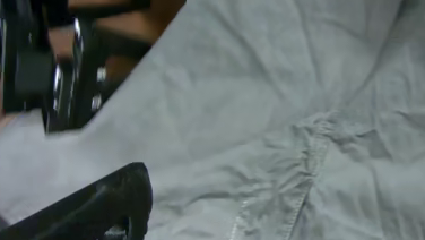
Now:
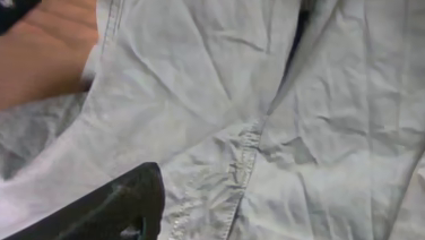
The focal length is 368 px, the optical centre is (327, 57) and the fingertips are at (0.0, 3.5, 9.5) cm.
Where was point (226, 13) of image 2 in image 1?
out of view
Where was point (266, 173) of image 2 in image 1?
[338, 163]
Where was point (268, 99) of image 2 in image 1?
[354, 88]
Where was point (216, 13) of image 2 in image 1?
out of view
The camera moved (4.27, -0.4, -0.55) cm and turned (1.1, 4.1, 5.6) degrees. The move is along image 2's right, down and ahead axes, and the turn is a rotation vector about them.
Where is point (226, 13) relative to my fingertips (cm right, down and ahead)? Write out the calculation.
In image 1: out of view, so can't triangulate
Depth: about 23.9 cm
Right of the camera = (x - centre x) * depth / focal length = (226 - 327) * 23.9 / 368 = -6.6 cm
Down from the camera = (y - centre y) * depth / focal length = (13 - 57) * 23.9 / 368 = -2.9 cm
From the fingertips = (right, down, depth) - fingertips = (-6.6, -2.9, 23.9) - (0.0, 3.5, 9.5) = (-6.6, -6.4, 14.4) cm
Is that point where the fingertips would close? no
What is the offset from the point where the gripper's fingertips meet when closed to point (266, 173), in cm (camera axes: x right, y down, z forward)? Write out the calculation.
In image 1: (338, 163)
Lens distortion: small
Corrected for the turn = (338, 163) rotated by (-1.1, -4.1, -5.6) degrees = (322, 170)
Shift in x = 322 - 266 = 56 px
Pixels from centre = 322 - 327 = -5 px
Depth = (focal length * move right - pixels from centre * move ahead) / shift = (368 * 4.27 - (-5) * (-0.55)) / 56 = (1571.36 - 2.75) / 56 = 1568.61 / 56 = 28.0 cm
Right of the camera = (x - centre x) * depth / focal length = (266 - 327) * 28.0 / 368 = -4.6 cm
Down from the camera = (y - centre y) * depth / focal length = (173 - 57) * 28.0 / 368 = 8.8 cm
From the fingertips = (right, down, depth) - fingertips = (-4.6, 8.8, 28.0) - (0.0, 3.5, 9.5) = (-4.6, 5.3, 18.5) cm
Is that point where the fingertips would close? no
